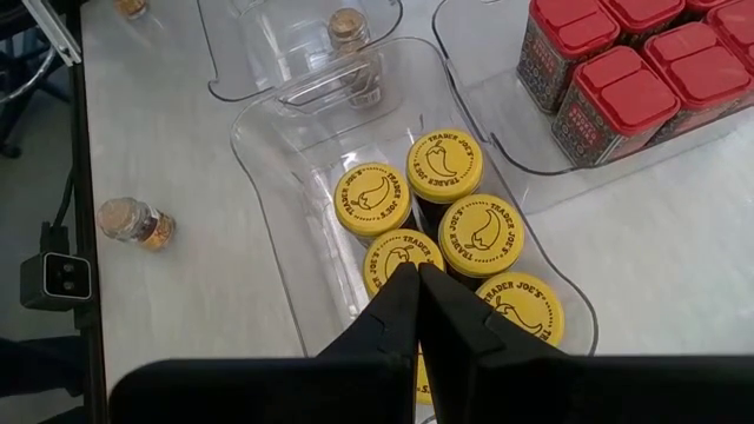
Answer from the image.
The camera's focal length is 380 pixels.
To grasp the jar @ 483,223, the gripper must open about 52 millimeters.
To grasp the lid @ 445,160, the gripper must open about 48 millimeters.
The red boxy spice container @ 621,101 has a width of 90 millimeters.
In the depth comparison of the red boxy spice container @ 621,101 and the jar @ 483,223, the closer one is the jar.
The lid @ 445,160 lies at roughly 247 millimeters from the camera.
